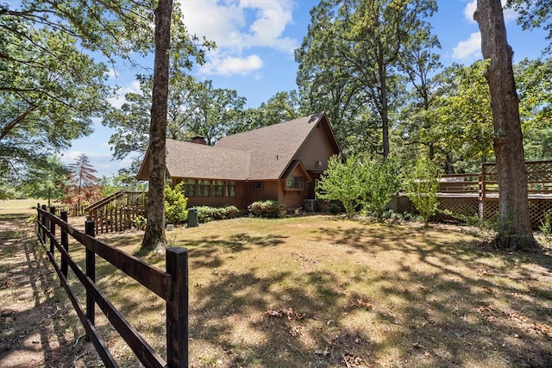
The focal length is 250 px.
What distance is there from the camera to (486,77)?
7539 millimetres

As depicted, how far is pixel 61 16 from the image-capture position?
9.29 m

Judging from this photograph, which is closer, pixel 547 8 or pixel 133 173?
pixel 547 8

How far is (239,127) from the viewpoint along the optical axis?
3531 cm

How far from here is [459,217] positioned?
32.2 feet

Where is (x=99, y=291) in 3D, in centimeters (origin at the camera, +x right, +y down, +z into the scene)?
(-172, 105, 248)

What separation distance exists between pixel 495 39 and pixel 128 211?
1445 centimetres

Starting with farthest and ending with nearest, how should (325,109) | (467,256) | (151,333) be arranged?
(325,109) → (467,256) → (151,333)

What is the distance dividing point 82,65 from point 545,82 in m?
17.7

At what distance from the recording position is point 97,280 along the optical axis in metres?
5.21

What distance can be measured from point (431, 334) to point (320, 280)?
2.09 metres

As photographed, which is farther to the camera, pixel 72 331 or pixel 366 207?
pixel 366 207

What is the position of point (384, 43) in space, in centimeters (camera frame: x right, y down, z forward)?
(841, -1092, 1980)

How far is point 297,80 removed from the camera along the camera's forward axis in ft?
86.6

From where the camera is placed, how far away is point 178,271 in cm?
134

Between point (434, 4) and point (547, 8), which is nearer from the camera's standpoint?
point (547, 8)

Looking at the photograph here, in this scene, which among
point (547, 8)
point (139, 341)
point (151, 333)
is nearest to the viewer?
point (139, 341)

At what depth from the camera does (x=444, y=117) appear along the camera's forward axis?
805cm

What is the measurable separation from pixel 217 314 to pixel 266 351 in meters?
1.15

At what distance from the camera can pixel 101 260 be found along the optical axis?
663 centimetres

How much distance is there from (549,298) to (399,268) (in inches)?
91.2

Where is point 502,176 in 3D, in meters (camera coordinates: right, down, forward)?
(6.44, -0.22, 7.25)

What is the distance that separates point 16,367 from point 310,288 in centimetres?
389
